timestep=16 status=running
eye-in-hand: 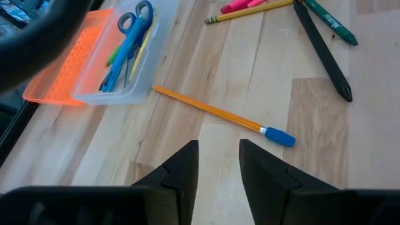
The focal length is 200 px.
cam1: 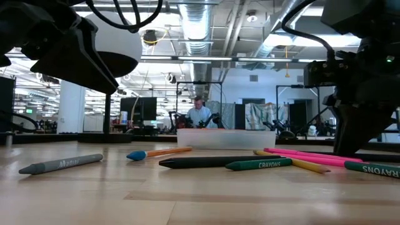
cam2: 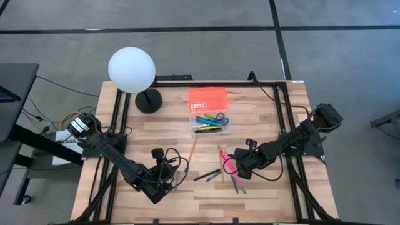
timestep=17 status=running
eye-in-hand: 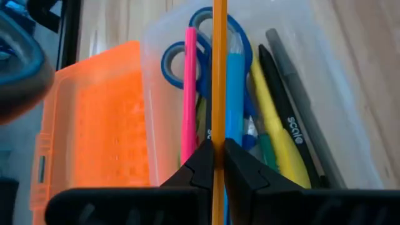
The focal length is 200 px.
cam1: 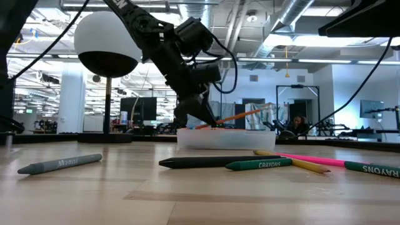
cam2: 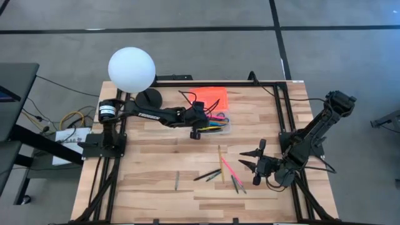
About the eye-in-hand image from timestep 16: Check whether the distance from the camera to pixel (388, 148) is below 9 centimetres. Nope
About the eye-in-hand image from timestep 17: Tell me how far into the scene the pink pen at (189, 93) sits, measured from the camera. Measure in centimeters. It's about 15.4 centimetres away.
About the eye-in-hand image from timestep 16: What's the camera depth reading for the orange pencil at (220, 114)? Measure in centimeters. Somewhere near 21.6 centimetres.
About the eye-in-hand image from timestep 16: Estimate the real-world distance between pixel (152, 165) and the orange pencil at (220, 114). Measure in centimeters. Roughly 9.7 centimetres.
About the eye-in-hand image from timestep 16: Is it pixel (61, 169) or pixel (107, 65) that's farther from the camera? The farther one is pixel (107, 65).
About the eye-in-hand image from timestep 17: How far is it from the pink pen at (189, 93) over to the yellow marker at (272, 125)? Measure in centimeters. About 6.3 centimetres apart.
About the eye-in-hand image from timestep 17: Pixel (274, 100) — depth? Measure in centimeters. The depth is 13.9 centimetres.
